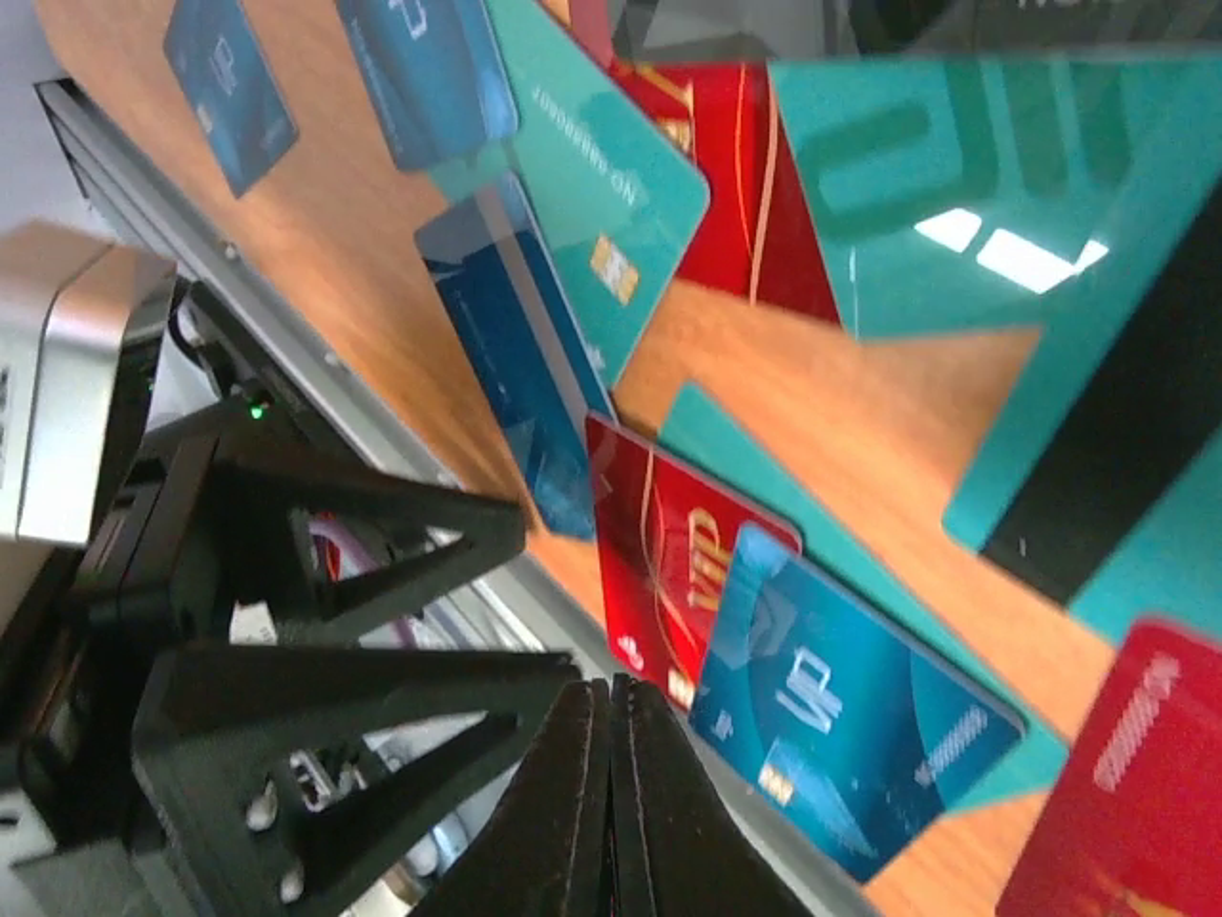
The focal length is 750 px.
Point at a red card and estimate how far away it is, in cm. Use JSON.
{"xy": [1127, 839], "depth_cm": 10.6}
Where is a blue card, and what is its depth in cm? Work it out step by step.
Position in the image: (854, 726)
Edge pixels: (714, 632), (949, 805)
Span in the image = √((949 - 714)² + (805 - 632)²) = 292 px
True span ≈ 5.4 cm
Depth = focal length · true span / span in the image = 750 · 5.4 / 292 = 13.9 cm
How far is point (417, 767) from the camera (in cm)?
15.6
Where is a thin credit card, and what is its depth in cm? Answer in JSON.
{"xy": [669, 520], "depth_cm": 15.7}
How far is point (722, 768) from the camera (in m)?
0.194
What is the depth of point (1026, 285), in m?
0.081
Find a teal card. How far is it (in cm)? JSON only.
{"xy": [701, 434], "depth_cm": 13.7}
